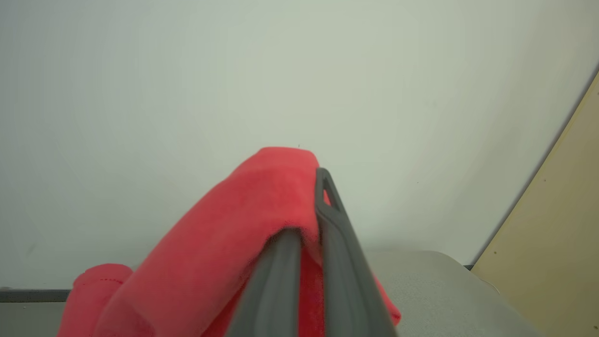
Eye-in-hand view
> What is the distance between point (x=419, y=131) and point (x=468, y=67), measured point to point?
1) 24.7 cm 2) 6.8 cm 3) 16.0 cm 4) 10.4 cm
1)
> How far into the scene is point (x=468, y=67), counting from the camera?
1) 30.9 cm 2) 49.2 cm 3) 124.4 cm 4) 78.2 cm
4)
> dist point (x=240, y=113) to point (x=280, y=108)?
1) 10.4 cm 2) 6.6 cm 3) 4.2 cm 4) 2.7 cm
1)
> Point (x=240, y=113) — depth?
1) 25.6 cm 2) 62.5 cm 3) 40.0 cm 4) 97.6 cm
2)
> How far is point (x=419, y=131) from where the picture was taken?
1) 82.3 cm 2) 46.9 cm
1)
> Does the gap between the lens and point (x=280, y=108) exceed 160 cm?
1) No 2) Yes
1)
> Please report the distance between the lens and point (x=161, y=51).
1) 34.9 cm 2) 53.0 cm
2)
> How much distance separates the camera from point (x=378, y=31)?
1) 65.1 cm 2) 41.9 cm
1)
